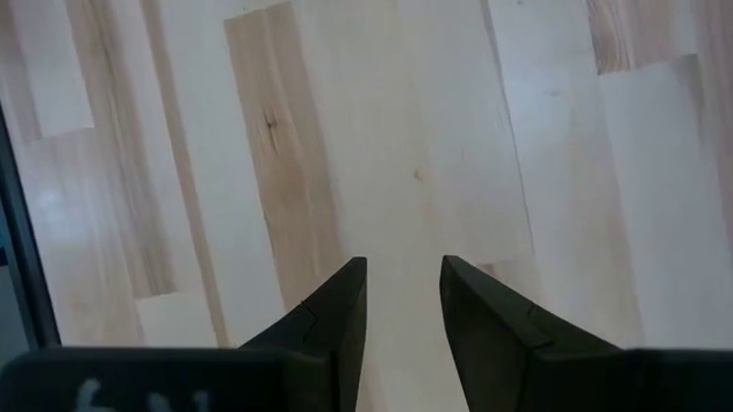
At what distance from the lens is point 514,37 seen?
0.179 metres

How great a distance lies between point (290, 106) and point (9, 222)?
180 mm

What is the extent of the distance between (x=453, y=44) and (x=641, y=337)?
168mm

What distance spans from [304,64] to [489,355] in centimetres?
16.6

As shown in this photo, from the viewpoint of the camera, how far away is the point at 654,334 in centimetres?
17.8

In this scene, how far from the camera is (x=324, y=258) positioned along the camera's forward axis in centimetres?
19.6

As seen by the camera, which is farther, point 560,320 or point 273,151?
point 273,151

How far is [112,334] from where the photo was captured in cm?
21.4

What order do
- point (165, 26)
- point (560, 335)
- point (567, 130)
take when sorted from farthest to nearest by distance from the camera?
point (165, 26) > point (567, 130) > point (560, 335)

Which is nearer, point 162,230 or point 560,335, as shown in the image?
point 560,335

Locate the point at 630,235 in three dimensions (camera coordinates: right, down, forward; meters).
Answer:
(0.126, 0.014, 0.177)

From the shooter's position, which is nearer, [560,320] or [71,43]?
[560,320]

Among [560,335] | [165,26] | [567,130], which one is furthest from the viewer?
[165,26]

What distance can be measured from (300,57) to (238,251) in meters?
0.106

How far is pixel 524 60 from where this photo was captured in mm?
179

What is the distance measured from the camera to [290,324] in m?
0.066

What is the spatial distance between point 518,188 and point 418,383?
0.112 meters

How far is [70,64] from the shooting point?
0.207 metres

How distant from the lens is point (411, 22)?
0.604 ft

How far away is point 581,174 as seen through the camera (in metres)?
0.178

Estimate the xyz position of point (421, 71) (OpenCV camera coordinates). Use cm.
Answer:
(2.7, -6.6, 18.5)

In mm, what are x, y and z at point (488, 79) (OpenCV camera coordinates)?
(59, -61, 181)
